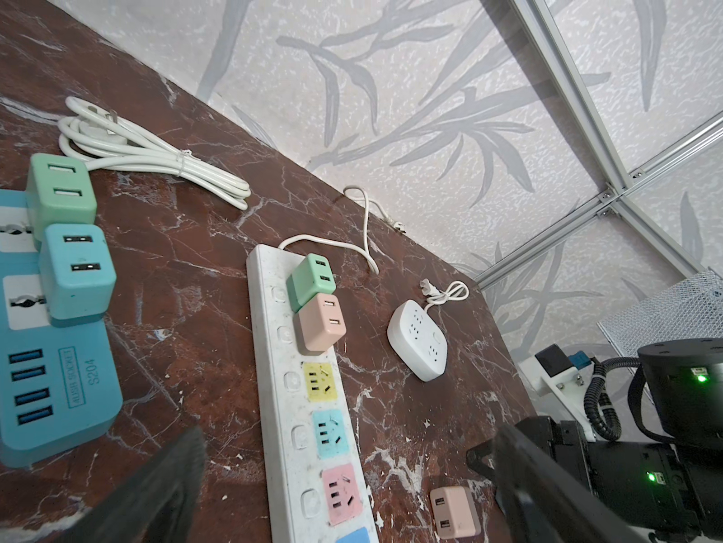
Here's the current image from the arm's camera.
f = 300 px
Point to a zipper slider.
I can't find the zipper slider in this picture.

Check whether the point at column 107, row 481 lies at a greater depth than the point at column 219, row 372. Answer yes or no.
No.

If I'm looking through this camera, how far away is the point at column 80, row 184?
About 18.2 cm.

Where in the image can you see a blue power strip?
column 57, row 376

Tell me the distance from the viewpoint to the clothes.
I can't spot any clothes.

